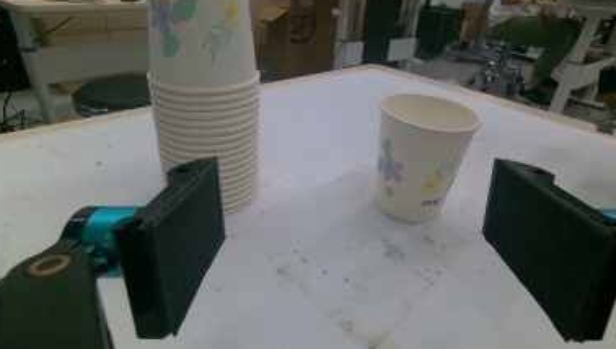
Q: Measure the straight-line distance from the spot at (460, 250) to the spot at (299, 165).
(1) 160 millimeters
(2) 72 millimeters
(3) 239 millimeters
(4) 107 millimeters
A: 1
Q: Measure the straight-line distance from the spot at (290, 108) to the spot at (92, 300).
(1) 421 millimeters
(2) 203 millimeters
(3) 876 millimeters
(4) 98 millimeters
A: 1
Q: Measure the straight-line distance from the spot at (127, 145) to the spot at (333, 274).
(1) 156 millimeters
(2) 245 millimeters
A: 2
